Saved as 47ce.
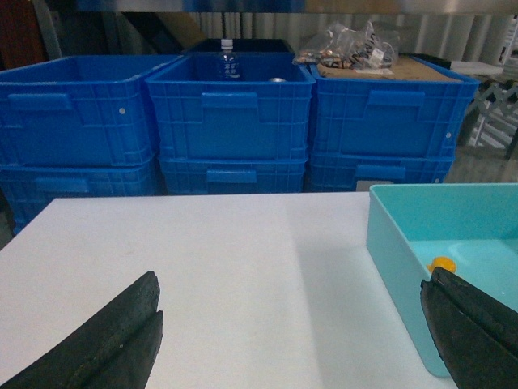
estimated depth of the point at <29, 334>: 375 millimetres.
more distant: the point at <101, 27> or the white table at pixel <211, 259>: The point at <101, 27>.
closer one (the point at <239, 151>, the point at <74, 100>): The point at <74, 100>.
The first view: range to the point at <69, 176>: 637 millimetres.
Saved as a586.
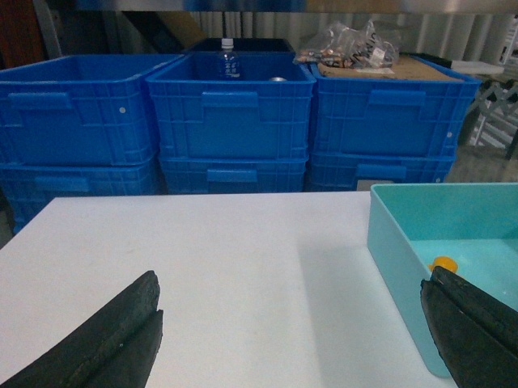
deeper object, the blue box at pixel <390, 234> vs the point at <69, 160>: The point at <69, 160>.
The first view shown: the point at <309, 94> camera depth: 612 millimetres.
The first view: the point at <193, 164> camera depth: 679 millimetres.
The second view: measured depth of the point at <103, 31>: 1132 millimetres.
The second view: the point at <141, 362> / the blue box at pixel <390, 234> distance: 362 millimetres.
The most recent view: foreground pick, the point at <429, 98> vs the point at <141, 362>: The point at <141, 362>.
